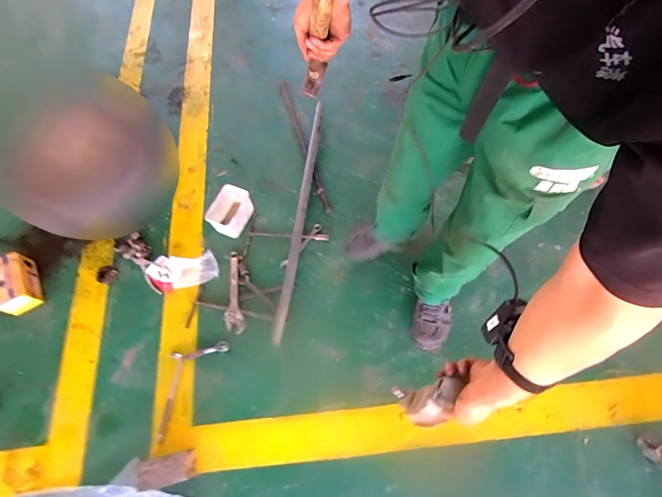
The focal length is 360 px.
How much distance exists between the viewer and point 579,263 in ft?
1.005

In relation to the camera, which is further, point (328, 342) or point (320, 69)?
point (328, 342)

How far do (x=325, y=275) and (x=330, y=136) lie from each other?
0.573m

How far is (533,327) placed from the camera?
37.8cm

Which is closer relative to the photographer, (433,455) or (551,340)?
(551,340)

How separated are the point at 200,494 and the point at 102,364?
0.484 m

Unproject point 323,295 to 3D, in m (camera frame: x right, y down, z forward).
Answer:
(-0.023, 0.152, 1.172)

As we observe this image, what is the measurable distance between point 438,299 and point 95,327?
108.4 centimetres

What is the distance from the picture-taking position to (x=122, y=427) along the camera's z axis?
1056 mm

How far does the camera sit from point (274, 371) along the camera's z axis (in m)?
1.083

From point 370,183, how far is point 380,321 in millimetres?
525

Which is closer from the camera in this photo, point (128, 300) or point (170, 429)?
point (170, 429)

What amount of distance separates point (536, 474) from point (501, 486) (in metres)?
0.095

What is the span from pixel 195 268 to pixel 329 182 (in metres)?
0.560

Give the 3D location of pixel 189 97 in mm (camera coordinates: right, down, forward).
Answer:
(-618, -659, 1577)

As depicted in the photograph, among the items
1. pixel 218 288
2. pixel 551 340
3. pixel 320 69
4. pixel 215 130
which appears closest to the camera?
pixel 551 340

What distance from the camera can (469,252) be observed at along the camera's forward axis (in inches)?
27.70

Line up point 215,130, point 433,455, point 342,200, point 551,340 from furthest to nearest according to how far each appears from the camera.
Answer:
1. point 215,130
2. point 342,200
3. point 433,455
4. point 551,340

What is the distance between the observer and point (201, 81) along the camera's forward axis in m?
1.613

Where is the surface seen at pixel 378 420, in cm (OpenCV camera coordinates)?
(13.3, 48.4, 101.7)

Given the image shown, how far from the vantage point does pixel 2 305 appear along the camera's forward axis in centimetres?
114.1

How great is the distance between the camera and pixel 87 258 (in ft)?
4.205

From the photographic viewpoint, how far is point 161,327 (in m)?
1.183
